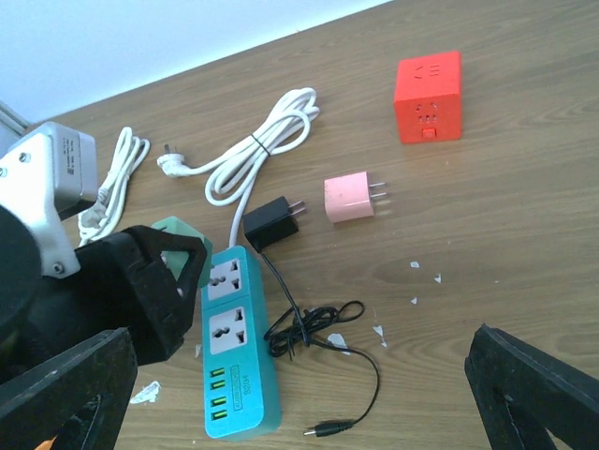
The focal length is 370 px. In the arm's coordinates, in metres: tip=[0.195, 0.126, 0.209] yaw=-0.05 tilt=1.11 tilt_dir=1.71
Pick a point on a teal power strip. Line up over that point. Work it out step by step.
Teal power strip: pixel (241, 408)
Spot straight below the gripper: (408, 431)
Gap right in the picture ≈ -0.112 m
Gap up in the picture ≈ 0.017 m
Picture right, in the arm's axes = (cos(yaw), sin(yaw)) = (cos(-0.05), sin(-0.05)) = (0.999, -0.050)
Picture up, in the arm's axes = (-sin(yaw), cos(yaw)) = (0.050, 0.999)
Move = gap right × picture right + gap up × picture up = -0.112 × (0.999, -0.050) + 0.017 × (0.050, 0.999) = (-0.111, 0.023) m
New position = tip + move = (0.195, 0.126) + (-0.111, 0.023) = (0.084, 0.149) m
Length of the move = √((-0.111)² + 0.023²) = 0.113 m
Already lined up (within 0.02 m)? 0.113 ≥ 0.02, so no
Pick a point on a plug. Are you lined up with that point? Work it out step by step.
Plug: pixel (269, 224)
Spot straight below the gripper: (408, 431)
Gap right in the picture ≈ -0.096 m
Gap up in the picture ≈ 0.176 m
Picture right, in the arm's axes = (cos(yaw), sin(yaw)) = (cos(-0.05), sin(-0.05)) = (0.999, -0.050)
Picture up, in the arm's axes = (-sin(yaw), cos(yaw)) = (0.050, 0.999)
Move = gap right × picture right + gap up × picture up = -0.096 × (0.999, -0.050) + 0.176 × (0.050, 0.999) = (-0.087, 0.181) m
New position = tip + move = (0.195, 0.126) + (-0.087, 0.181) = (0.108, 0.307) m
Length of the move = √((-0.087)² + 0.181²) = 0.201 m
Lined up (within 0.02 m)? 0.201 ≥ 0.02, so no
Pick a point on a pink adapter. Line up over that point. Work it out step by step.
Pink adapter: pixel (348, 197)
Spot straight below the gripper: (408, 431)
Gap right in the picture ≈ -0.017 m
Gap up in the picture ≈ 0.188 m
Picture right, in the arm's axes = (cos(yaw), sin(yaw)) = (cos(-0.05), sin(-0.05)) = (0.999, -0.050)
Picture up, in the arm's axes = (-sin(yaw), cos(yaw)) = (0.050, 0.999)
Move = gap right × picture right + gap up × picture up = -0.017 × (0.999, -0.050) + 0.188 × (0.050, 0.999) = (-0.008, 0.189) m
New position = tip + move = (0.195, 0.126) + (-0.008, 0.189) = (0.187, 0.315) m
Length of the move = √((-0.008)² + 0.189²) = 0.189 m
Already lined up (within 0.02 m)? 0.189 ≥ 0.02, so no
